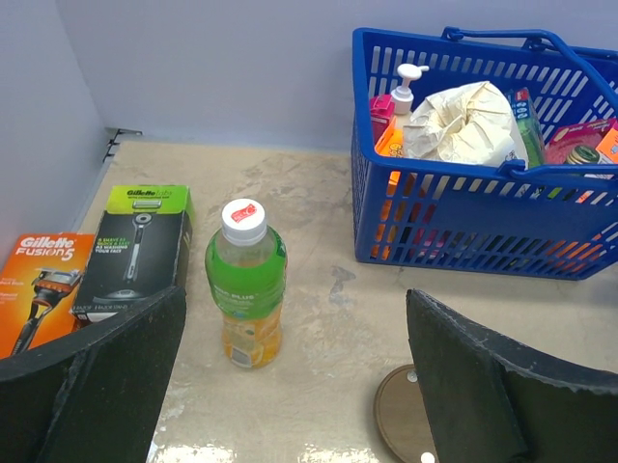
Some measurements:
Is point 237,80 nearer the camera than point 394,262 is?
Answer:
no
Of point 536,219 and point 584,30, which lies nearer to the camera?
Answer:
point 536,219
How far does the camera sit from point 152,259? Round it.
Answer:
16 inches
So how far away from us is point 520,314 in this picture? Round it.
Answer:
19 inches
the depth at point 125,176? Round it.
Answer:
22 inches
